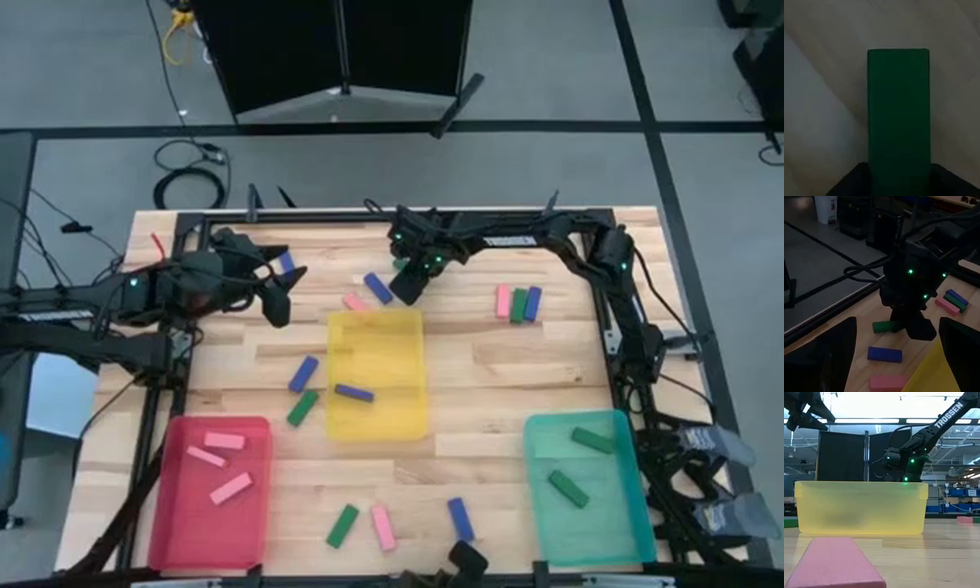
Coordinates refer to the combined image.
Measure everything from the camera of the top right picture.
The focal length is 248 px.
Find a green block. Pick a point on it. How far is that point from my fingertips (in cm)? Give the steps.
Where the fingertips would meet: at (899, 173), depth ≈ 10.9 cm
Green block: at (898, 107), depth ≈ 9.1 cm
Forward = object depth - fingertip depth = 9.1 - 10.9 = -1.8 cm
Right of the fingertips ≈ -0.2 cm
Down from the fingertips ≈ -2.7 cm
Total distance = √(forward² + right² + down²) = √((-1.8)² + (-0.2)² + (-2.7)²) = 3.3 cm
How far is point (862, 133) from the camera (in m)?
0.107
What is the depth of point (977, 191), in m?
0.078
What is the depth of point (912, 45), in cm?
10.7
